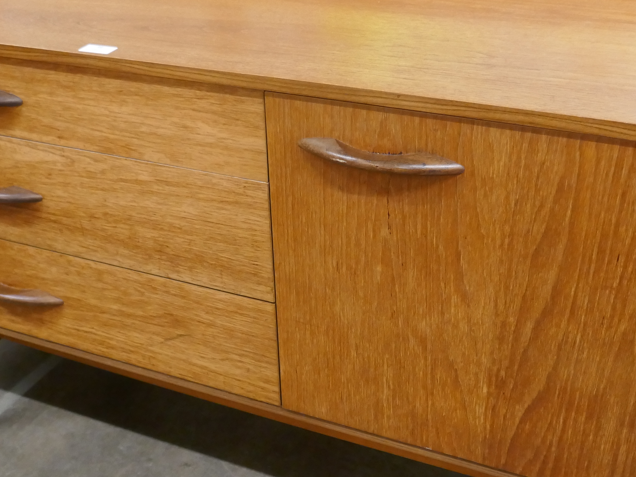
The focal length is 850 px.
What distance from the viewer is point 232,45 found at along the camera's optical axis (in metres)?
0.92

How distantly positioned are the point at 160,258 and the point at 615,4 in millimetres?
610

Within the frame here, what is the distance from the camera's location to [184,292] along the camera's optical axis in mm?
1026

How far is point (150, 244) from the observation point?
101 centimetres

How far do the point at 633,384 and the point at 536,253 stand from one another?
166 millimetres

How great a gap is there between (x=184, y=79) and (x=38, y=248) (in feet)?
1.19

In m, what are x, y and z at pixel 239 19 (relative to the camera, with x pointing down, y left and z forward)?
(-0.25, 0.09, 1.00)

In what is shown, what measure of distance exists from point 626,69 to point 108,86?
53cm

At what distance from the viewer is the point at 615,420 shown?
2.82 feet

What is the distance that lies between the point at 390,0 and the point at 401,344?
0.42 m

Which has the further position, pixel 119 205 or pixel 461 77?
pixel 119 205

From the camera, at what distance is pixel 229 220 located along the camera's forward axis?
3.10ft

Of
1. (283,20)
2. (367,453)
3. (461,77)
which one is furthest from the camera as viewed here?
(367,453)

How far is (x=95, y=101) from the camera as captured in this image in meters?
0.95

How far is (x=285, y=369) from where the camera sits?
1.02 metres

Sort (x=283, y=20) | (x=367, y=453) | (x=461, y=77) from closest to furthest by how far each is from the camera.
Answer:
1. (x=461, y=77)
2. (x=283, y=20)
3. (x=367, y=453)

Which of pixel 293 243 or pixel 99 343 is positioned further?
pixel 99 343

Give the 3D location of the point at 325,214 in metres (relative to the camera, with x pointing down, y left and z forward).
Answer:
(-0.02, -0.01, 0.88)

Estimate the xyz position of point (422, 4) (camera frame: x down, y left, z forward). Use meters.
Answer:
(-0.28, -0.12, 1.03)

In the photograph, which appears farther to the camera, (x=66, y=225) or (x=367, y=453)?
(x=367, y=453)

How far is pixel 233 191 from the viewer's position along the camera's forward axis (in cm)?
92

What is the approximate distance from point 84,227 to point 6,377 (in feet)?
2.27

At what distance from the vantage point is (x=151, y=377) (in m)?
1.12
